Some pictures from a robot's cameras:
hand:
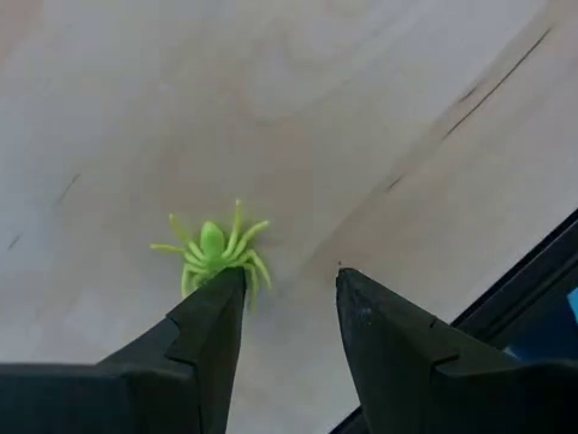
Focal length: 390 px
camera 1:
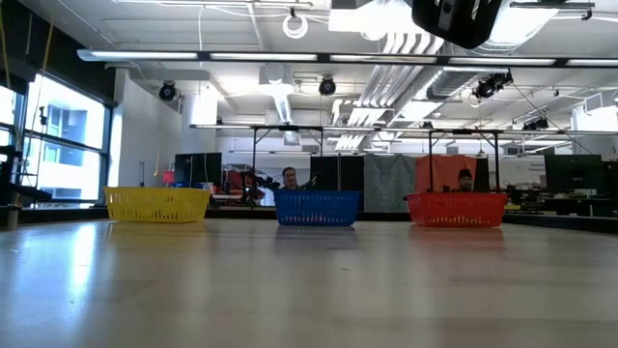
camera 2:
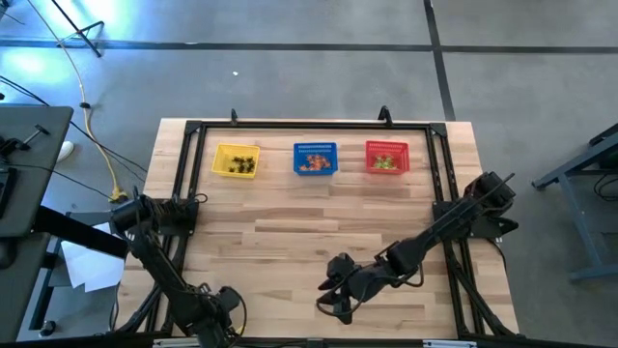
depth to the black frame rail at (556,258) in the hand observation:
11.9 cm
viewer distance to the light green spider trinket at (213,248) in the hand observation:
10.3 cm
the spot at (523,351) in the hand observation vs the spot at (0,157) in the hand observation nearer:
the spot at (0,157) in the hand observation
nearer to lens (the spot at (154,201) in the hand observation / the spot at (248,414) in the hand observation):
the spot at (154,201) in the hand observation
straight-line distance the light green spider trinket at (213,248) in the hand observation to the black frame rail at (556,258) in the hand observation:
9.9 cm
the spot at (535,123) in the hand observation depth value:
10.3 cm
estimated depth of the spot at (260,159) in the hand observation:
9.7 cm
